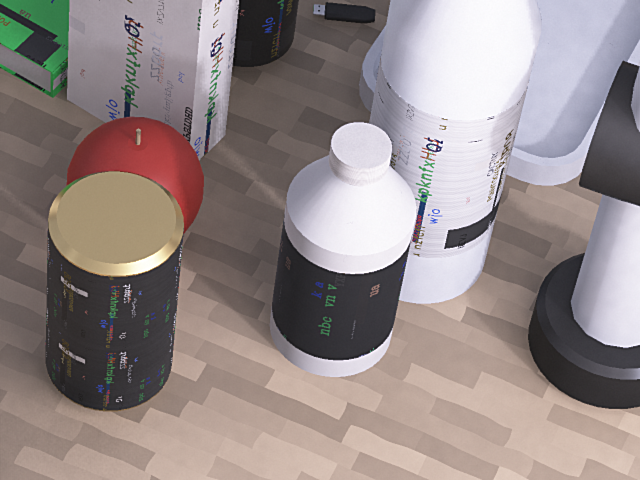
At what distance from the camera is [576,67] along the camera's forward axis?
1432 millimetres

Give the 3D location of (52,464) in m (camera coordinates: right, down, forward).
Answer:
(-0.136, 0.114, 1.224)

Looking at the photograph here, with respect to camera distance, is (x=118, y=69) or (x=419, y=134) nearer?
(x=419, y=134)

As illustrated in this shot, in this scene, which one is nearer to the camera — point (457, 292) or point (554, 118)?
point (457, 292)

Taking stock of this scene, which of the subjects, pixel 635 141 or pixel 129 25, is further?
pixel 129 25

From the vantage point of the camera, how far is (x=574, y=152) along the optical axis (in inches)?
53.94

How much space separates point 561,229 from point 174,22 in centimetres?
25.2

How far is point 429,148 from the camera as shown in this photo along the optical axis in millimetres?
1216

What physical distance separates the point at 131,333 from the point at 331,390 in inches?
5.11

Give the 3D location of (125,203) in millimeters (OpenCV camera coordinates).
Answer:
(-95, -18, 1178)

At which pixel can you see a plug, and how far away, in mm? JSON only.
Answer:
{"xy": [345, 12], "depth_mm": 1438}

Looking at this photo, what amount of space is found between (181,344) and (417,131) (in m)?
0.178

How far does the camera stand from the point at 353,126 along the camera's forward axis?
1.189 m

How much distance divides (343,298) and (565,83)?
26.9cm

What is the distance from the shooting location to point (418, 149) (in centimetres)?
121.9

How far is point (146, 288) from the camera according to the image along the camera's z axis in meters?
1.170

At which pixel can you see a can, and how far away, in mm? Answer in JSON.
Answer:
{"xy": [112, 289], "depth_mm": 1163}

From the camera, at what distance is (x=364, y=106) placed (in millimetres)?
1400

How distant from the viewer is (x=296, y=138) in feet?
4.524
